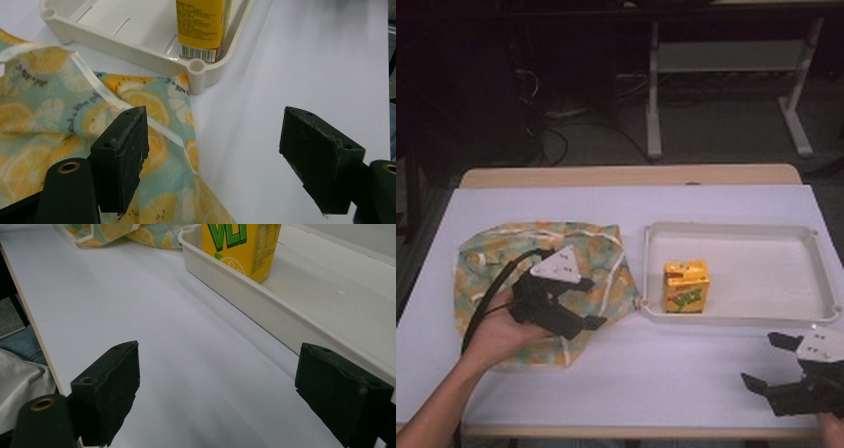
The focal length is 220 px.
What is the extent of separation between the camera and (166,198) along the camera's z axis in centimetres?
13.2

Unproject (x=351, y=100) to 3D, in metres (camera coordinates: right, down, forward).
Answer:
(0.154, -0.012, 0.224)

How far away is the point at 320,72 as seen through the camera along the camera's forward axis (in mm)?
238

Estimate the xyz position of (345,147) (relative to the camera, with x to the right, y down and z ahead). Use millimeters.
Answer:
(45, 11, 68)

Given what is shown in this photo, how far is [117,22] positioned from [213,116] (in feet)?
0.541

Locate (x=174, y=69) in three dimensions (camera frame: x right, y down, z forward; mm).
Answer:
(-22, -39, 204)

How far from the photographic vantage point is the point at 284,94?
0.225 metres

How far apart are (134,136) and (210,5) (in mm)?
132

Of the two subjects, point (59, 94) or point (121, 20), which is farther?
point (121, 20)

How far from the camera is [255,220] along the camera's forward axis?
0.577 feet

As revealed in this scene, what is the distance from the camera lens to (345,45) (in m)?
0.255

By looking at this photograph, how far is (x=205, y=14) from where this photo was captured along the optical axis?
178mm

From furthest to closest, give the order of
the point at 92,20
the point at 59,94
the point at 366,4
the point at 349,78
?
the point at 366,4 → the point at 92,20 → the point at 349,78 → the point at 59,94

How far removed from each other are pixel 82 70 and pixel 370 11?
0.339m

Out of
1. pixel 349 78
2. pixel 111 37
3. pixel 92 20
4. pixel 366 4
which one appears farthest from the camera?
pixel 366 4

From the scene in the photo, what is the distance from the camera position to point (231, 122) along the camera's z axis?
211 millimetres

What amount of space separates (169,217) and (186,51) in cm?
15.5

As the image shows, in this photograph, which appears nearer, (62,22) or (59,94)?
(59,94)

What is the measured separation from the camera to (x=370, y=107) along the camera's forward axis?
0.221 metres

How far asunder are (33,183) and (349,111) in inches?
11.12

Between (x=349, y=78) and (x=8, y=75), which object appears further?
(x=349, y=78)

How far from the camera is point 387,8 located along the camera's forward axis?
0.281m

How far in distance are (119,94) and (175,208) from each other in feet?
0.327
